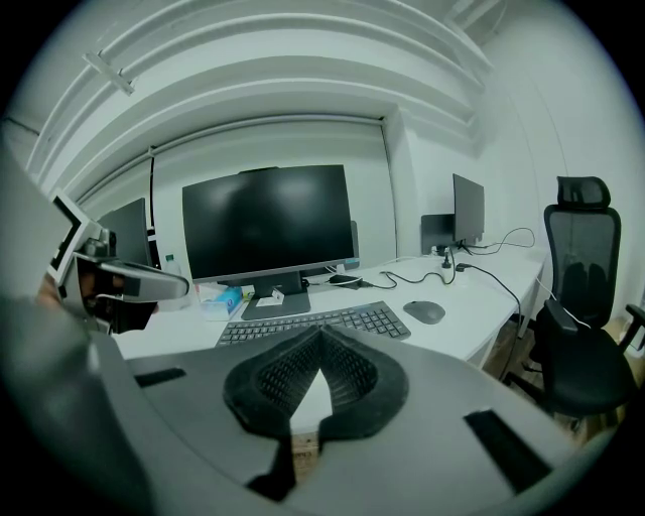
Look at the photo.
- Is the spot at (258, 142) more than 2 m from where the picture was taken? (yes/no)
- No
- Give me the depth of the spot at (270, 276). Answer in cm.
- Estimated at 51.8 cm.
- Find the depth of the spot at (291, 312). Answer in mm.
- Close to 416 mm.
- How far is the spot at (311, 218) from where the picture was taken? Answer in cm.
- Somewhere near 45.2 cm.
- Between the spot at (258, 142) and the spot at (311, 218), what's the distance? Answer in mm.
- I'd say 799 mm.
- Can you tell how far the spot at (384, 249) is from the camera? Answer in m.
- Estimated at 1.072 m.
